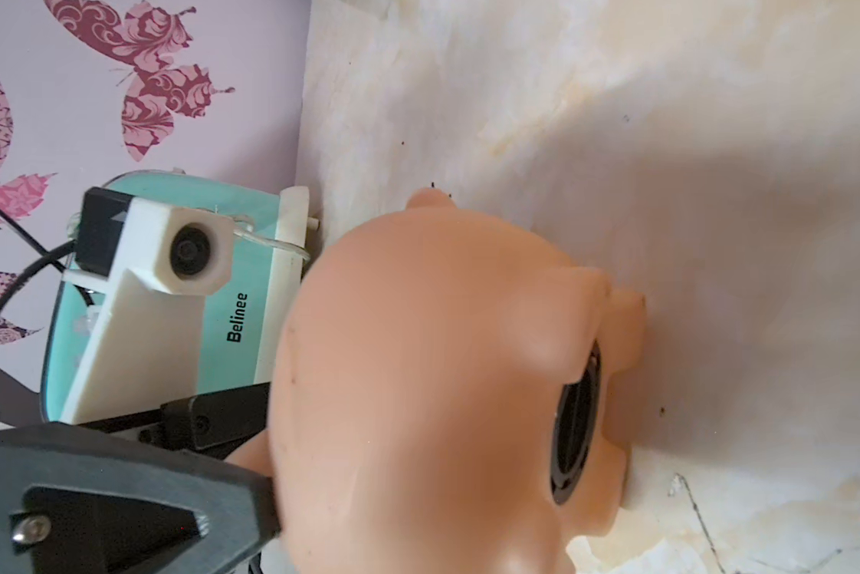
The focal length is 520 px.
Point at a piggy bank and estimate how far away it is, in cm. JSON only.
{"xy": [452, 351], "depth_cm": 11.5}
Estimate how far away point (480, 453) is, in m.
0.116
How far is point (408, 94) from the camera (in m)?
0.369
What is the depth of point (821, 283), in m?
0.132
